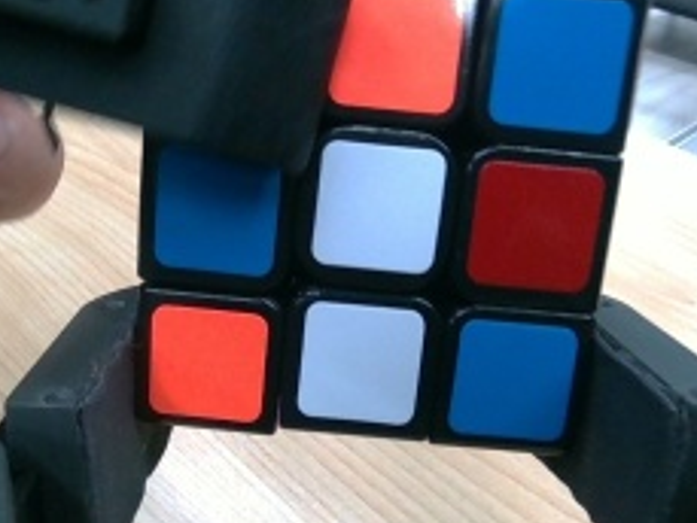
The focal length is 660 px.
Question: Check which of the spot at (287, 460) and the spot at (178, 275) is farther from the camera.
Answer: The spot at (287, 460).

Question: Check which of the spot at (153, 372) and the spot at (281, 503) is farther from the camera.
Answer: The spot at (281, 503).

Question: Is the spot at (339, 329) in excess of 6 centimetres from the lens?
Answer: Yep.

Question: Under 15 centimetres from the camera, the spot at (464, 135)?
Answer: Yep.

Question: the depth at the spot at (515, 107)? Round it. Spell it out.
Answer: Eight centimetres.

